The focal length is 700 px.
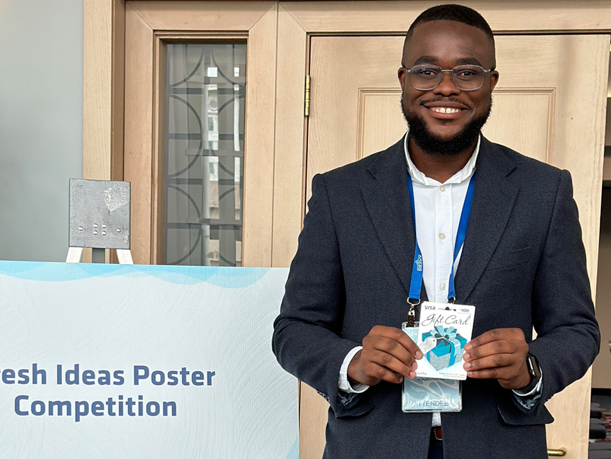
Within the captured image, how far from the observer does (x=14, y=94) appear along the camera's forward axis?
2.64 meters

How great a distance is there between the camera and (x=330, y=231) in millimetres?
1370

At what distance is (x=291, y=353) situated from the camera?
1327 millimetres

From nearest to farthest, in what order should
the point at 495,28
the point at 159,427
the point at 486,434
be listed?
1. the point at 486,434
2. the point at 159,427
3. the point at 495,28

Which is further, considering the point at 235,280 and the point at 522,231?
the point at 235,280

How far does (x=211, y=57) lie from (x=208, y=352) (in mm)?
1330

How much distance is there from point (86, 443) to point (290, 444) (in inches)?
21.5

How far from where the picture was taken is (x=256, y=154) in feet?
8.78

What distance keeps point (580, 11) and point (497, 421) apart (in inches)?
71.4

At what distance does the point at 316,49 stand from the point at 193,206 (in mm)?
776

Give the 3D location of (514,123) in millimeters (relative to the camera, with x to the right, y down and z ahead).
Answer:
(770, -391, 2616)

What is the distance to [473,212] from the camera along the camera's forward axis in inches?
51.6

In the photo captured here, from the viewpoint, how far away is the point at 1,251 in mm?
2672

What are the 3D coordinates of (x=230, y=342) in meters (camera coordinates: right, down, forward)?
(-0.21, 0.31, 1.93)

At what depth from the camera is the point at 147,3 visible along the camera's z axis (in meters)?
2.69

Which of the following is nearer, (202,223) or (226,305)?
(226,305)

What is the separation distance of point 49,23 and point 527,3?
177 centimetres

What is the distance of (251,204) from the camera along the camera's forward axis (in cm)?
268

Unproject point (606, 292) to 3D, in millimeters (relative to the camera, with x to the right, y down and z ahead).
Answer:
(3957, 832, 9361)

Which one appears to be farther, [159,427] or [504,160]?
[159,427]

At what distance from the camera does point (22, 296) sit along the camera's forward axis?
1.88 metres

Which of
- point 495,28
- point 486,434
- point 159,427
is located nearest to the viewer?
point 486,434

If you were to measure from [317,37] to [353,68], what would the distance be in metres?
0.18
